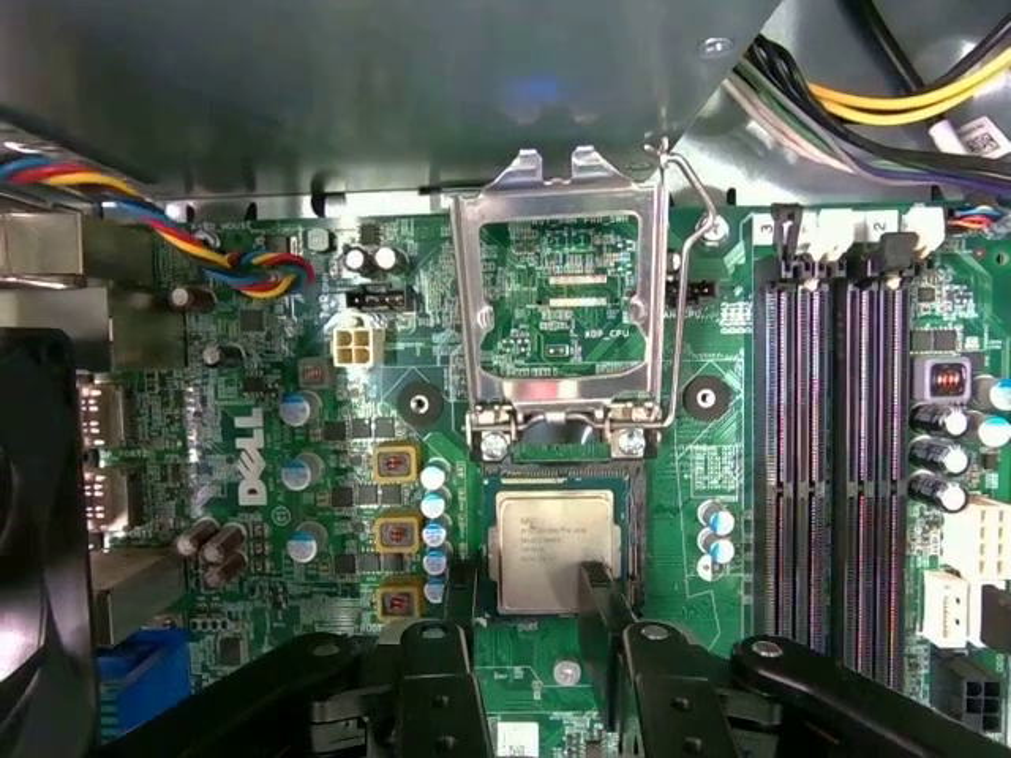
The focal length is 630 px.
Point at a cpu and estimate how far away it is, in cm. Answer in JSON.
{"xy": [550, 544], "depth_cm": 16.1}
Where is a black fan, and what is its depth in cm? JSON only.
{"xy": [33, 537], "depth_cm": 11.4}
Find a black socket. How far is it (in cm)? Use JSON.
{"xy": [556, 471], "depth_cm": 16.4}
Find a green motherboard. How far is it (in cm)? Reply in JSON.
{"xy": [269, 521], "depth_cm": 17.0}
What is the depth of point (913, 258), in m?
0.142
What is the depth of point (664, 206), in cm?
13.3
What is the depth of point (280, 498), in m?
0.170
